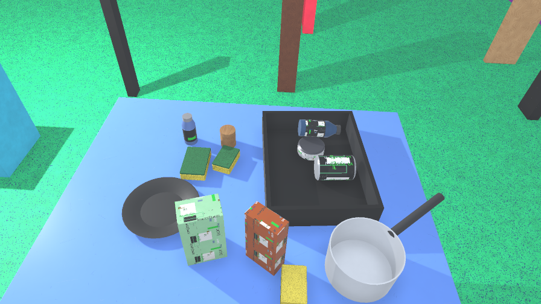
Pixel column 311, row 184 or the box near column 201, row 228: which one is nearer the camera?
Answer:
The box near column 201, row 228 is in front.
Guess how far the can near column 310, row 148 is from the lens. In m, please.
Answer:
The can near column 310, row 148 sits about 1.122 m away.
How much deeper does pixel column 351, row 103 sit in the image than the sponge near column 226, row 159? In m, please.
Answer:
Roughly 1.550 m farther from the camera.
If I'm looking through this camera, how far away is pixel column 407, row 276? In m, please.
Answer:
Pixel column 407, row 276 sits about 0.869 m away.
